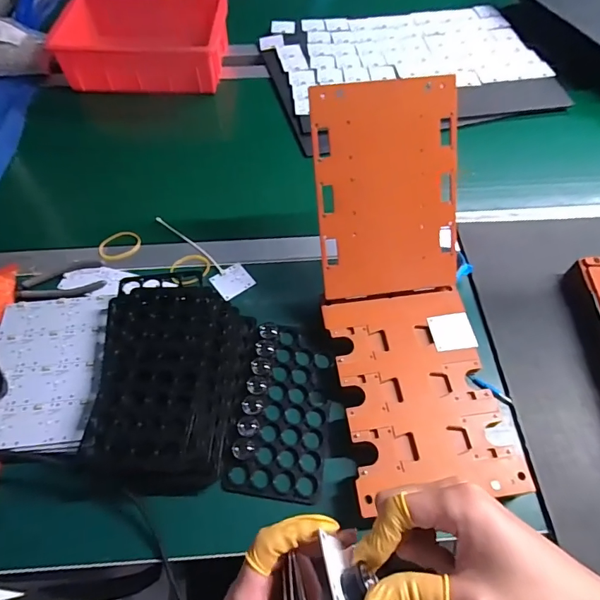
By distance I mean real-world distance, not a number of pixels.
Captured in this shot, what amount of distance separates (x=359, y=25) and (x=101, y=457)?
907mm

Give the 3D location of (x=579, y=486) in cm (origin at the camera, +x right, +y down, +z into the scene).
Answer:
(29.1, 19.3, 45.0)

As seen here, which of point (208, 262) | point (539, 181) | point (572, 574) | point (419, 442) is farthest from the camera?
point (539, 181)

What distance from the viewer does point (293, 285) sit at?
578 mm

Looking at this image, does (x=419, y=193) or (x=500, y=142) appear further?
(x=500, y=142)

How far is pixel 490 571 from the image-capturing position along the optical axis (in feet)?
0.758

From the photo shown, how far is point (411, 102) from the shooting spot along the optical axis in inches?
18.27

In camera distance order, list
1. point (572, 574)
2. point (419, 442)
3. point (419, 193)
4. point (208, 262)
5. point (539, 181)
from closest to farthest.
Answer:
1. point (572, 574)
2. point (419, 442)
3. point (419, 193)
4. point (208, 262)
5. point (539, 181)

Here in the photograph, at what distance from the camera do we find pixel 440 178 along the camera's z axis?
0.489 m

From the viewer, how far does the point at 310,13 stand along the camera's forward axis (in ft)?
4.007

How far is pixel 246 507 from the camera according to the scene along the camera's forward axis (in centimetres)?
44.1

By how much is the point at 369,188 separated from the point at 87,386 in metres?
0.381

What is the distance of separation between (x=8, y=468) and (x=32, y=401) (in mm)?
70

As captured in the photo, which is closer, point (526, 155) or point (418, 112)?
point (418, 112)

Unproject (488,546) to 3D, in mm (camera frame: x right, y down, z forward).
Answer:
(101, 132, 232)

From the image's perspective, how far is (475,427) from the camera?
1.471ft

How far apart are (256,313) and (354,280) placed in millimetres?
135

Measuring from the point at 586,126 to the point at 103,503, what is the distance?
3.154ft

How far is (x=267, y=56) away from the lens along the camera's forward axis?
33.09 inches

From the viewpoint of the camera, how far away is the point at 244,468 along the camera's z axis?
458 mm

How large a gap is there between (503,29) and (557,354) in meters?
0.695

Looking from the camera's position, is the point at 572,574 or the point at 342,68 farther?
the point at 342,68

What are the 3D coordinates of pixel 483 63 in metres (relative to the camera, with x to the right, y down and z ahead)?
(0.347, -0.449, 0.823)
